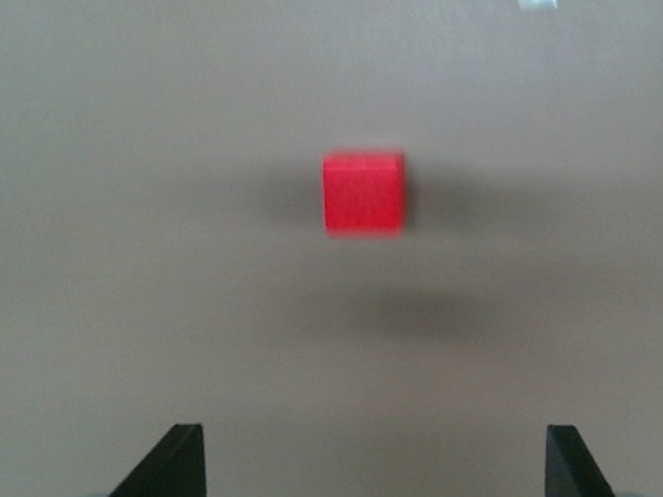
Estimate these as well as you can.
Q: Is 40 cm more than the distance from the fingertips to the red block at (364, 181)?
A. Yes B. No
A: A. Yes
